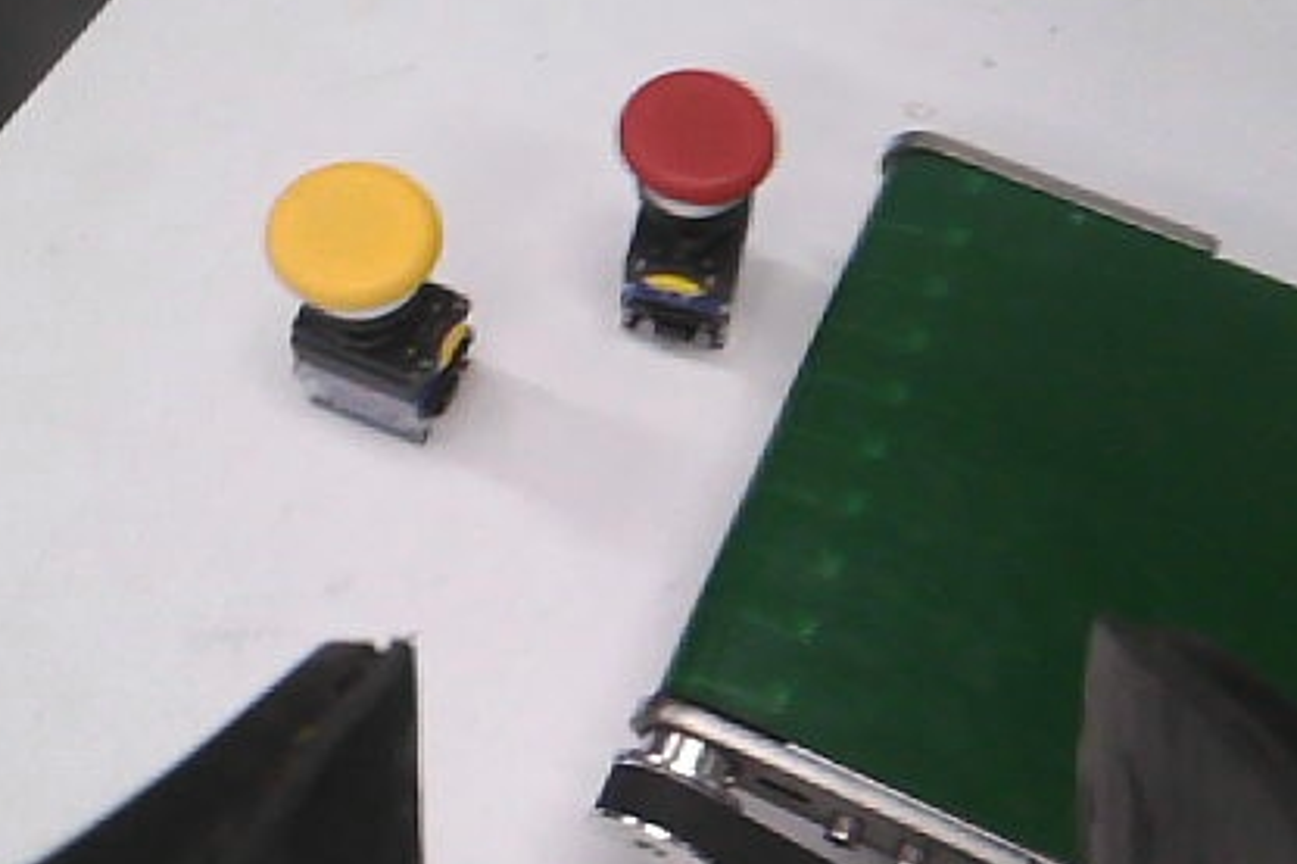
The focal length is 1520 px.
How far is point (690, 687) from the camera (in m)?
0.304
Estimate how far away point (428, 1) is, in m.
0.469
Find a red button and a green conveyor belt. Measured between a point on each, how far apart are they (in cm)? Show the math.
Red button: pixel (696, 129), depth ~ 36.4 cm
Green conveyor belt: pixel (1055, 416), depth ~ 34.1 cm
Gap in the image plane ~ 10.5 cm
Depth gap = 36.4 - 34.1 = 2.3 cm
Distance = sqrt(gap in the image plane**2 + depth gap**2) = sqrt(10.5**2 + 2.3**2) = 10.7 cm
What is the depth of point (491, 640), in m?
0.376
